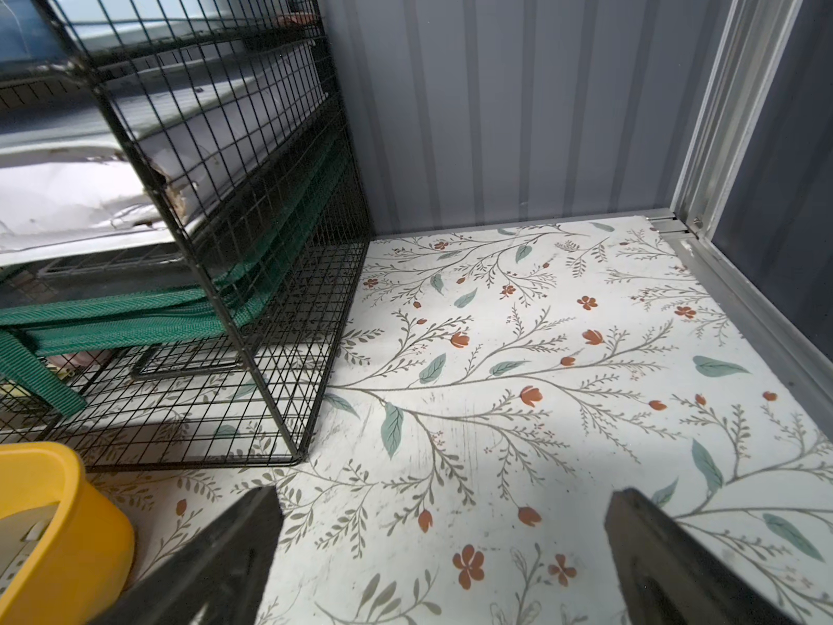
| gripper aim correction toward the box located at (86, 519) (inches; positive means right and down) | (-7, 3) |
